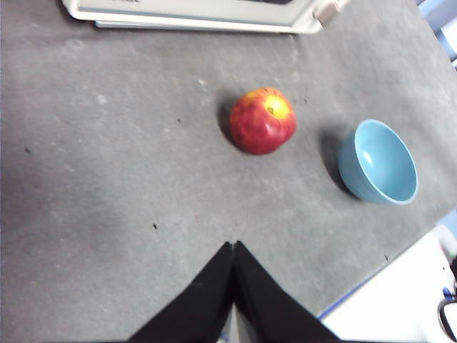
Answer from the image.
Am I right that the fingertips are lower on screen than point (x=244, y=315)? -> No.
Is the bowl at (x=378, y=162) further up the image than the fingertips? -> Yes.
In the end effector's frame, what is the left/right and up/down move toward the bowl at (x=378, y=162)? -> Right 8.6 inches; down 3.5 inches.
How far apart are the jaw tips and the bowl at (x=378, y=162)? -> 17.1 inches.
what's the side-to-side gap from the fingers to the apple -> Right 1.2 inches.
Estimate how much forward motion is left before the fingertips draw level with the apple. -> 9.8 inches.
